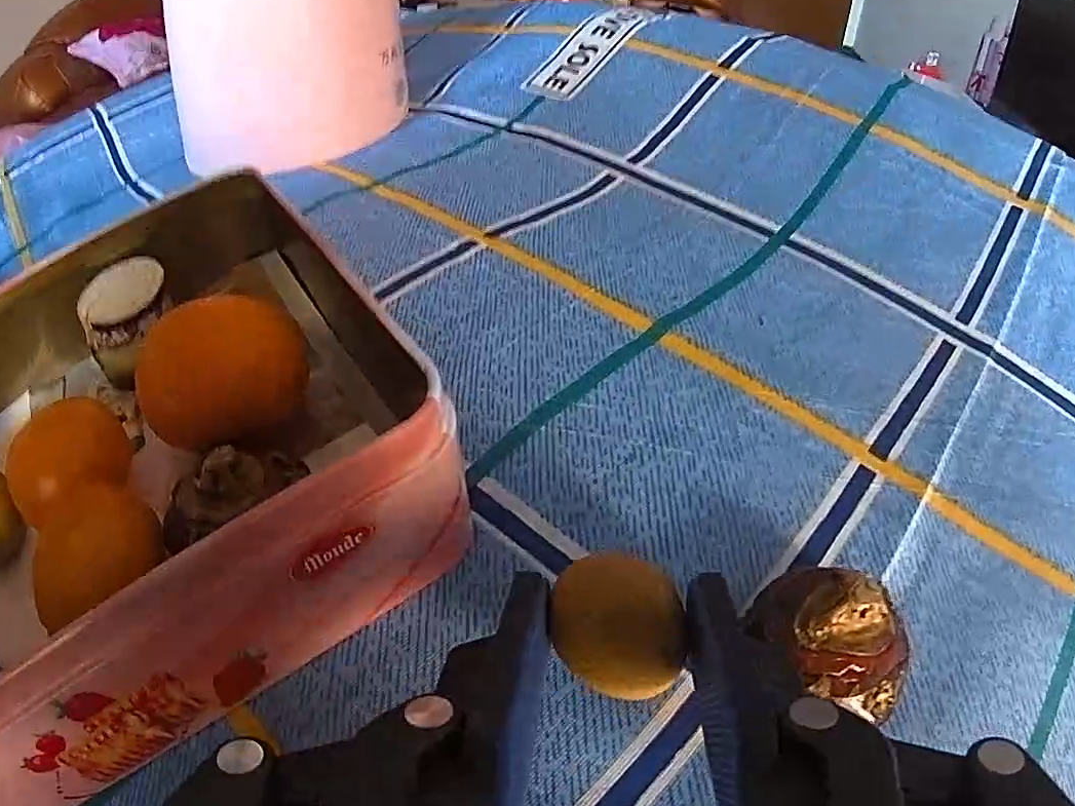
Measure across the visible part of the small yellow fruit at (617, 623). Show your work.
True span: about 2.7 cm
Endpoints: (617, 552), (617, 698)
Span in pixels = 698 - 552 = 146 px
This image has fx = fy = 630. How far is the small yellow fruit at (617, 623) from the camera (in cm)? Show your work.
Distance = focal length * true span / span in pixels = 630 * 2.7 / 146 = 11.7 cm
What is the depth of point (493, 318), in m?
0.195
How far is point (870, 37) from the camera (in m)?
3.086
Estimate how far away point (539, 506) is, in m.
0.151
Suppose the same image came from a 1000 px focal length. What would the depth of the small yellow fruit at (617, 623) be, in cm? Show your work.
Distance = focal length * true span / span in pixels = 1000 * 2.7 / 146 = 18.5 cm
